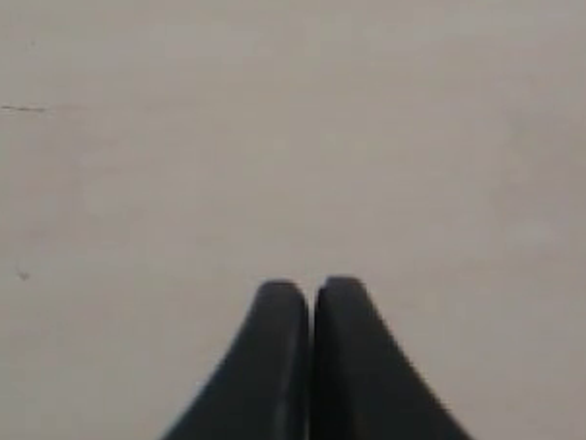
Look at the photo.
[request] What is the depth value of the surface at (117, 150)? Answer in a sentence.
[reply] The distance between the lens and the surface at (117, 150) is 440 mm.
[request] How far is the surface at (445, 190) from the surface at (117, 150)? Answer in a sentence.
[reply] Measured in 3D, the distance from the surface at (445, 190) to the surface at (117, 150) is 151 mm.
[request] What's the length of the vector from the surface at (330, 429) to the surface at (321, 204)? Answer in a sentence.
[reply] The actual distance between the surface at (330, 429) and the surface at (321, 204) is close to 308 mm.
